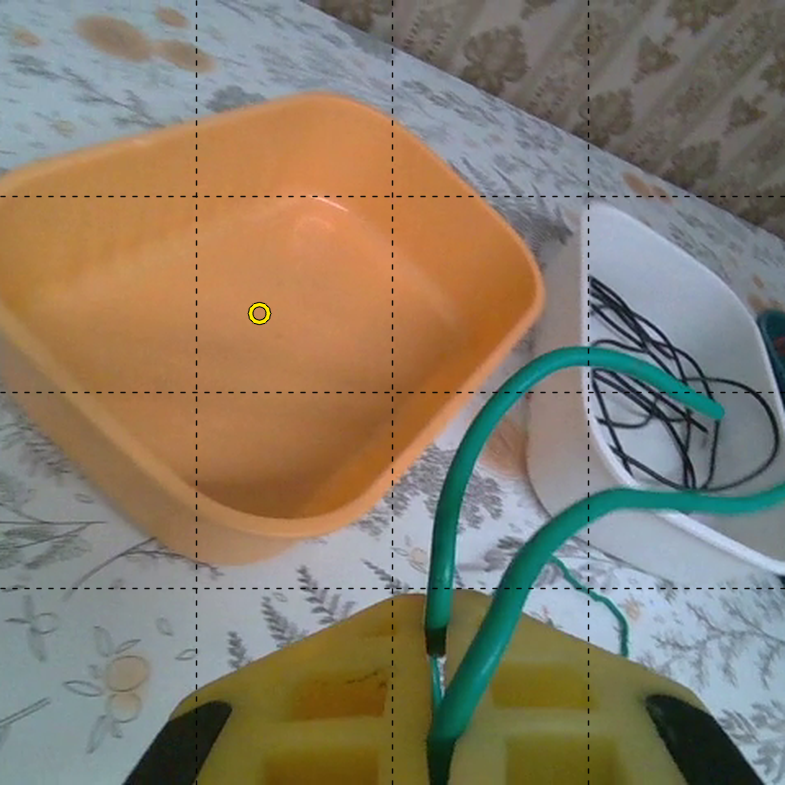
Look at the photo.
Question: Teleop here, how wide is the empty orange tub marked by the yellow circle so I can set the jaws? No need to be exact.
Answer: 16 centimetres

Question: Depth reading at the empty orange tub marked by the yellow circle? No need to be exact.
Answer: 31 centimetres

